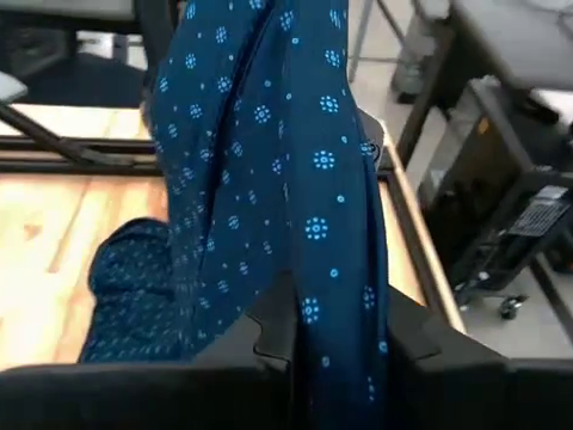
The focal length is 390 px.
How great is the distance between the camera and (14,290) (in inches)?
18.96

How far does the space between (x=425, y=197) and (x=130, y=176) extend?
110.0cm

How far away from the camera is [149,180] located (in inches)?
25.09

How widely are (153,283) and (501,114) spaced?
1.092m

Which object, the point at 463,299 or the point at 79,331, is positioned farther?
the point at 463,299

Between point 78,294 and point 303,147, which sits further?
point 78,294

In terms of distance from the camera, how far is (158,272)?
1.585 ft

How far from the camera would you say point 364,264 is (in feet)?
0.255

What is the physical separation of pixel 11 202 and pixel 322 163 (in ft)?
2.121

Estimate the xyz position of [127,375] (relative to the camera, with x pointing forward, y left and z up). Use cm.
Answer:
(3.4, 1.4, -1.4)

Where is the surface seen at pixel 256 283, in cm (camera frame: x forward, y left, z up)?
(12.7, 1.0, -2.3)

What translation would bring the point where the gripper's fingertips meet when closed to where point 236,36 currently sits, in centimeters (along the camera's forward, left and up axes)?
(0.9, 2.7, 7.3)

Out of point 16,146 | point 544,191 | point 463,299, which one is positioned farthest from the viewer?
point 463,299

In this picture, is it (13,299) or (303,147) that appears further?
(13,299)

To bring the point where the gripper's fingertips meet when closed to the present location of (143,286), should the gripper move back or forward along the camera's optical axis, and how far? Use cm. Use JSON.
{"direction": "forward", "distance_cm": 36.1}

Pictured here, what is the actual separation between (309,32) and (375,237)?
0.174 feet

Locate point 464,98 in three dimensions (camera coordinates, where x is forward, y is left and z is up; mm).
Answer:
(1193, -556, 362)

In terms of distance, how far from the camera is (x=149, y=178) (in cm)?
64.2

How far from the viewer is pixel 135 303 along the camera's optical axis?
45.6cm

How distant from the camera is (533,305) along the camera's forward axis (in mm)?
1530

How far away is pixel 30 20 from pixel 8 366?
70.6 cm

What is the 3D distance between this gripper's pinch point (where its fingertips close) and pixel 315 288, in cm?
3.3

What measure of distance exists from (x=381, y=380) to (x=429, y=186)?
1420mm

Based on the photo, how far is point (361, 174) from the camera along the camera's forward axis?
8.3cm

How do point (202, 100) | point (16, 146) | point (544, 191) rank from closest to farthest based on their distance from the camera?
1. point (202, 100)
2. point (16, 146)
3. point (544, 191)

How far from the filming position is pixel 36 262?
0.512 m

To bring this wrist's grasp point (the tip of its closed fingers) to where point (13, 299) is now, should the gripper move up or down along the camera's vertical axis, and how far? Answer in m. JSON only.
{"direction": "down", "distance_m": 0.085}
